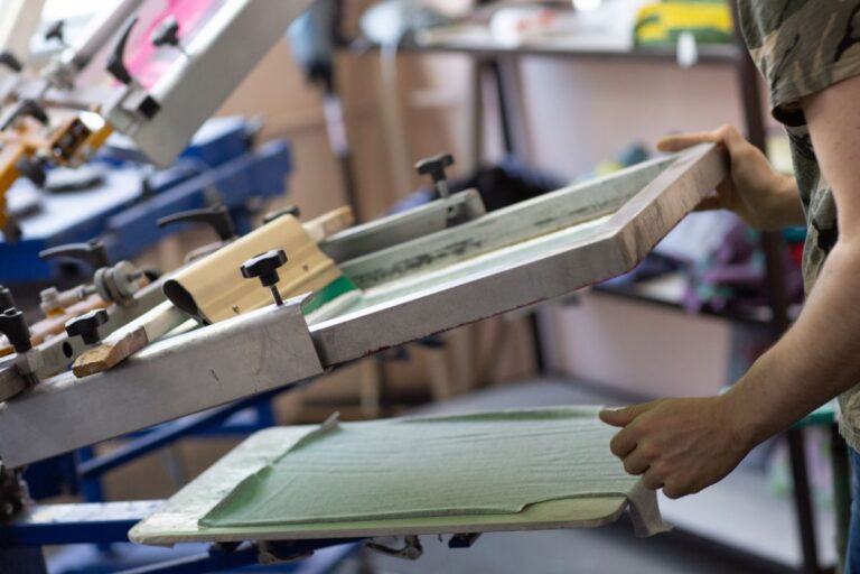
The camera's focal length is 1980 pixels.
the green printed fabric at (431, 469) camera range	2.20 meters.
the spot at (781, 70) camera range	1.90 meters.
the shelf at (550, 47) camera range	3.94 meters.
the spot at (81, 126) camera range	2.65 meters.
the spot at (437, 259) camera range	2.34 meters.
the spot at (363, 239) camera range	2.42 meters.
